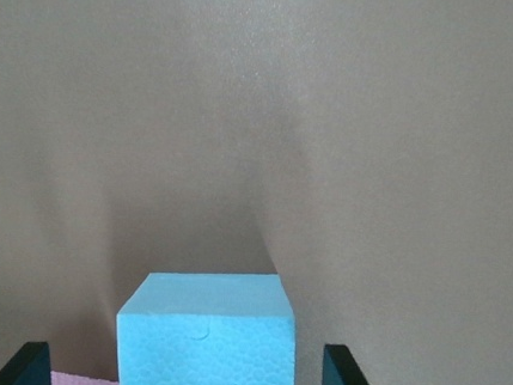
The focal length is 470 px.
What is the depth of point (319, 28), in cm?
20.1
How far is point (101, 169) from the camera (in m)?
0.210
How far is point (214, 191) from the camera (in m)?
0.209
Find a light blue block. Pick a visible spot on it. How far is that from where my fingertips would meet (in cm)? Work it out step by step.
Where the fingertips would meet: pixel (186, 370), depth ~ 16.4 cm
Light blue block: pixel (205, 338), depth ~ 15.2 cm
Ahead = object depth - fingertip depth = 15.2 - 16.4 = -1.2 cm
Right of the fingertips ~ 0.7 cm
Down from the fingertips ~ -1.5 cm
Straight-line distance = sqrt(ahead**2 + right**2 + down**2) = sqrt((-1.2)**2 + 0.7**2 + (-1.5)**2) = 2.0 cm
